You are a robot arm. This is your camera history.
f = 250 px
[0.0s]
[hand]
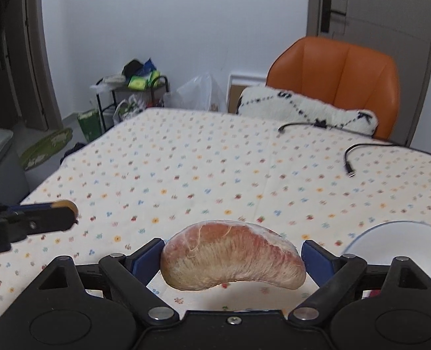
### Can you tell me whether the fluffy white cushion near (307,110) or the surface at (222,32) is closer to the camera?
The fluffy white cushion near (307,110)

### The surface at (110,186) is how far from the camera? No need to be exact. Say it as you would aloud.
Thirty-one centimetres

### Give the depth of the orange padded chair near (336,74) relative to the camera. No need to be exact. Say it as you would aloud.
Seventy-two centimetres

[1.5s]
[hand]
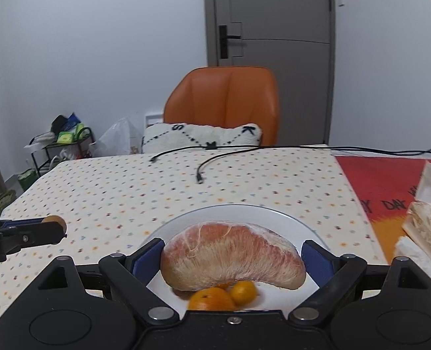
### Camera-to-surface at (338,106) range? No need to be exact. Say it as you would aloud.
One hundred forty-eight centimetres

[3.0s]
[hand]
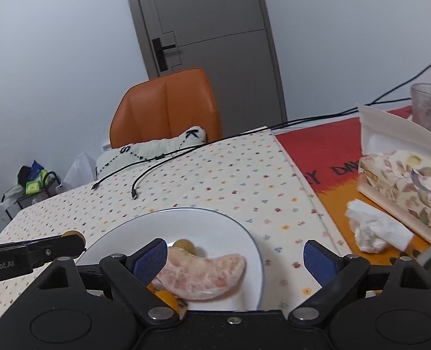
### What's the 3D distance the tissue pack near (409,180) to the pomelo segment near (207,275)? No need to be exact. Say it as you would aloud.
Twenty-one centimetres

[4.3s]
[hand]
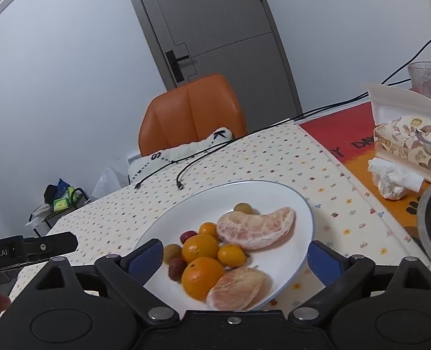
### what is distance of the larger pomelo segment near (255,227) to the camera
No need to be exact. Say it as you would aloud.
Twenty-four centimetres

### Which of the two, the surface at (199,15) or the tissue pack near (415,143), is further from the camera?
The surface at (199,15)

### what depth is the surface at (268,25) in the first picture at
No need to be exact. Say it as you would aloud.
One hundred thirty-three centimetres

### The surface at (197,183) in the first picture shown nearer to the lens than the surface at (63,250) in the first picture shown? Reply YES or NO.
NO

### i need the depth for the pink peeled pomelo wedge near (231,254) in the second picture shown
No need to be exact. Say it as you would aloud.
Twelve centimetres

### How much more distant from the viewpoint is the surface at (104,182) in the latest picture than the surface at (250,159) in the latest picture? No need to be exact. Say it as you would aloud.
One hundred fourteen centimetres

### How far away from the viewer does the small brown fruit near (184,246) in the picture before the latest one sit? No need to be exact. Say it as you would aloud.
Twenty-three centimetres

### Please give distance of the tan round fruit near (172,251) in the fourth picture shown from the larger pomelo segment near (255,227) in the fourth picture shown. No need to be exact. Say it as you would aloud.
Ten centimetres

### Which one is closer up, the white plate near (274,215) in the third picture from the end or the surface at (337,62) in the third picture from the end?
The white plate near (274,215) in the third picture from the end

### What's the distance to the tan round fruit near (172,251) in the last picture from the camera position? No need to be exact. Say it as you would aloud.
Twenty-seven centimetres

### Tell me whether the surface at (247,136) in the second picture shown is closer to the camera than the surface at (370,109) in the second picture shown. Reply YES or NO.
YES

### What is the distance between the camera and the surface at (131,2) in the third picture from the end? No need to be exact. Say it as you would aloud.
One hundred thirty-five centimetres

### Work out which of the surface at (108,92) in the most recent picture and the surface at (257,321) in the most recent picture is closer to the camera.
The surface at (257,321) in the most recent picture

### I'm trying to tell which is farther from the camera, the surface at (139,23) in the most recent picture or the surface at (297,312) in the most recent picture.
The surface at (139,23) in the most recent picture

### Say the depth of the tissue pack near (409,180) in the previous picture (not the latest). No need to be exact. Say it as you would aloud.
Nineteen centimetres

